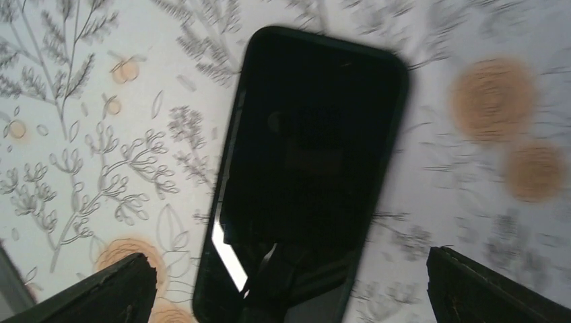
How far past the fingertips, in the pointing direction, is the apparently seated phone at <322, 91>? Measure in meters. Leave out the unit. 0.07
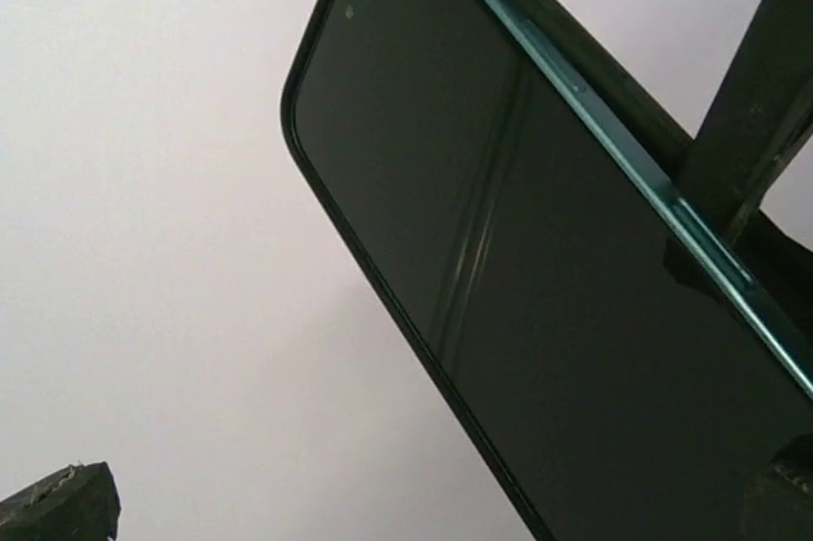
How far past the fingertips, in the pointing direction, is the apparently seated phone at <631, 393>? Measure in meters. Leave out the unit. 0.02
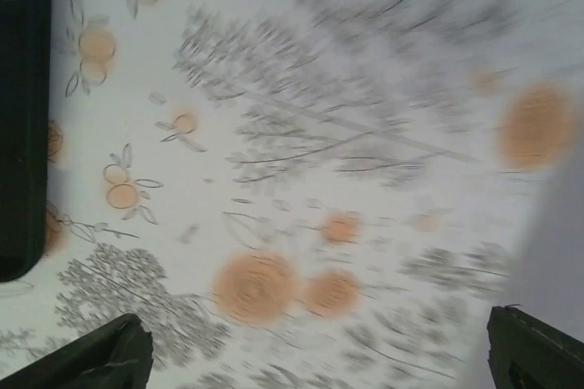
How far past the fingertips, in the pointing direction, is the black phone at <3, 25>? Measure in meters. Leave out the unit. 0.07
